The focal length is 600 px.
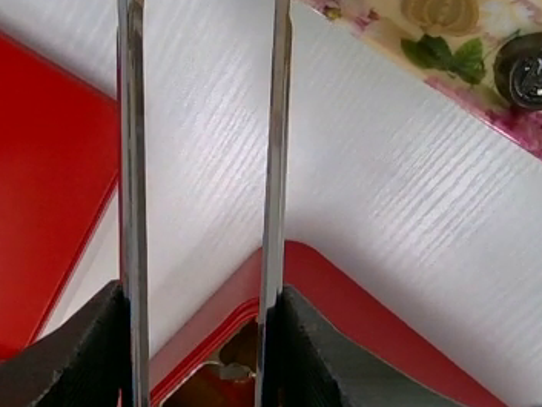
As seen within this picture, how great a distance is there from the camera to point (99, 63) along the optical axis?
26.6cm

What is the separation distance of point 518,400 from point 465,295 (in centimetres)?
6.6

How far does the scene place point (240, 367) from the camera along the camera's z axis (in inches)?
10.57

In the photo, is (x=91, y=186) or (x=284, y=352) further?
(x=91, y=186)

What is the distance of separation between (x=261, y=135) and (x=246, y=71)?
2.9 centimetres

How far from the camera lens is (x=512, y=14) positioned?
0.784 ft

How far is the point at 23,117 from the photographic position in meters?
0.28

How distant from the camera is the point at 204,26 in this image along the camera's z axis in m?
0.26

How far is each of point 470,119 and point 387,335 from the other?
0.10 metres

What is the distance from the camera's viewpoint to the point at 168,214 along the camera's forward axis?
0.29 metres

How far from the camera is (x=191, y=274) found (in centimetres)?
30.2

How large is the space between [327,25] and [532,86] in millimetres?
81

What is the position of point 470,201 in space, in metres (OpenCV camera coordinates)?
(0.086, 0.000, 0.272)

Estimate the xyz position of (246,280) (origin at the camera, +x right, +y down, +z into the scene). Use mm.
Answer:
(-11, 35, 270)

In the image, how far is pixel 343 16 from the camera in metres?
0.23

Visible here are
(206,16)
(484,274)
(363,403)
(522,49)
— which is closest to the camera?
(363,403)

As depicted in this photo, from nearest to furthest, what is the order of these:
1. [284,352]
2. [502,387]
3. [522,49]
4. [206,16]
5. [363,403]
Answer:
[363,403] → [284,352] → [522,49] → [206,16] → [502,387]

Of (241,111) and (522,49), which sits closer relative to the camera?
(522,49)

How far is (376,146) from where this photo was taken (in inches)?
10.51

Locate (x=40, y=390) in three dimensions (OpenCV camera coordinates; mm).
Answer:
(-30, 25, 75)

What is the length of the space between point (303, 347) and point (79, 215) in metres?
0.22

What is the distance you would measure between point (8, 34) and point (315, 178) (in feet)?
0.51

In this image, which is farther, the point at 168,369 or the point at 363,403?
the point at 168,369
